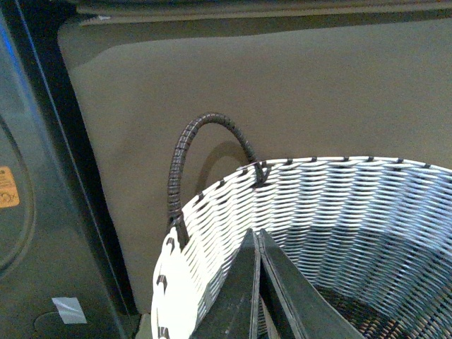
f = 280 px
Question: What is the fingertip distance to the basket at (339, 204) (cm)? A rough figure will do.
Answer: 34 cm

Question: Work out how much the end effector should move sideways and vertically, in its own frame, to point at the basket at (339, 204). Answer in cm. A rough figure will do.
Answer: 15 cm to the right / 17 cm down

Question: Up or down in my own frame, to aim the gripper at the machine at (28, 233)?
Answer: Down

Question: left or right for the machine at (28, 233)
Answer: Left

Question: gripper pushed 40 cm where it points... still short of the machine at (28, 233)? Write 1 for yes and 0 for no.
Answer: 0

